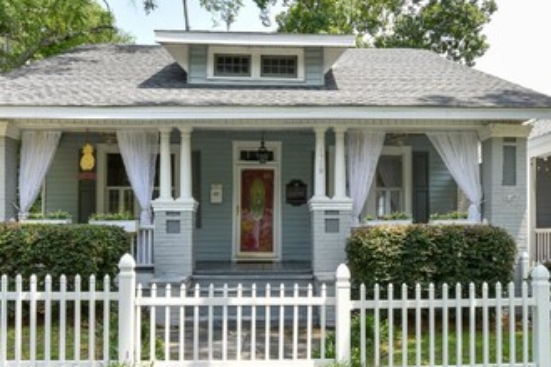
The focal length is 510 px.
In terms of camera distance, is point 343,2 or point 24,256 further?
point 343,2

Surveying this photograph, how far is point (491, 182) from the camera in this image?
963 cm

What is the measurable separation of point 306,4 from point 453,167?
14957 millimetres

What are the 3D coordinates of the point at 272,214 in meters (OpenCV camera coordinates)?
(-0.01, 0.72, 11.88)

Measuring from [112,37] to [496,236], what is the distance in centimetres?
1748

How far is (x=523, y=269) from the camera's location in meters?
8.75

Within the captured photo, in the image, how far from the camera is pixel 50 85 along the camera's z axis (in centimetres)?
1064

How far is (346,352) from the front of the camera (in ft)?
18.4

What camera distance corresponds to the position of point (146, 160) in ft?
34.1

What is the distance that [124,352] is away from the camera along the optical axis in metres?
5.75

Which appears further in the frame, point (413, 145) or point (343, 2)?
point (343, 2)

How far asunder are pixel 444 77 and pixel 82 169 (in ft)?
26.9

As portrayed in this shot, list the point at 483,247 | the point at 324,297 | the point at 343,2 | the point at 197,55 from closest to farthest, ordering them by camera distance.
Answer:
the point at 324,297 < the point at 483,247 < the point at 197,55 < the point at 343,2

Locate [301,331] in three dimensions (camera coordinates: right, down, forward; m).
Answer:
(0.45, 2.39, 8.25)

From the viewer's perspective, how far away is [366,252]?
822 cm

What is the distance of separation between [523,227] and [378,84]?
4.18 meters

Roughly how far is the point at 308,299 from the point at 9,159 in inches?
290

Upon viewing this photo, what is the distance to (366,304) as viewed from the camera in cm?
561

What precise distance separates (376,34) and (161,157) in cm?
1803

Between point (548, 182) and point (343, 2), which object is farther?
point (343, 2)

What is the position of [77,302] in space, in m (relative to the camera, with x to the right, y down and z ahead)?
(-2.12, 1.30, 5.78)

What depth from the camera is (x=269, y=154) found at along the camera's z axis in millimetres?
11777

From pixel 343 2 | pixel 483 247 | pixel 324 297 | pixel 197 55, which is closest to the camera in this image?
pixel 324 297
